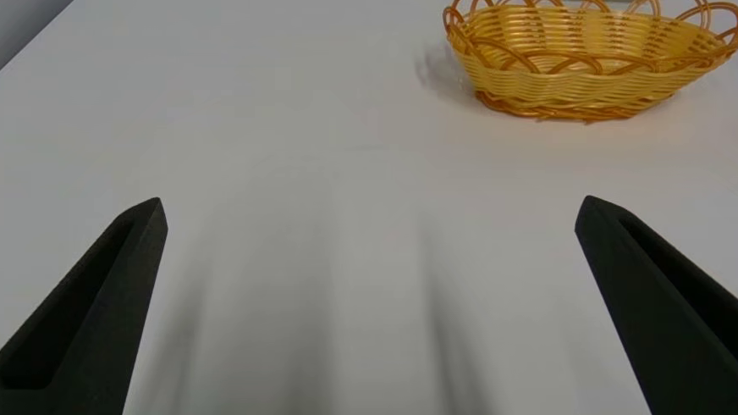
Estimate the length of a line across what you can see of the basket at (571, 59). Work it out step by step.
Actual span ≈ 16.1 cm
Opposite edges: (454, 51), (735, 51)
Span in the image = 735 - 454 = 281 px
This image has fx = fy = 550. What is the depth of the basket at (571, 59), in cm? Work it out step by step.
Depth = focal length × actual span / span in the image = 550 × 16.1 / 281 = 31.5 cm
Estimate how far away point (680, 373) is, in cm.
8.5
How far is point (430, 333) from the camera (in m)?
0.22
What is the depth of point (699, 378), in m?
0.08
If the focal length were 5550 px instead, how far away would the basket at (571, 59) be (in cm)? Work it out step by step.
Depth = focal length × actual span / span in the image = 5550 × 16.1 / 281 = 318.0 cm
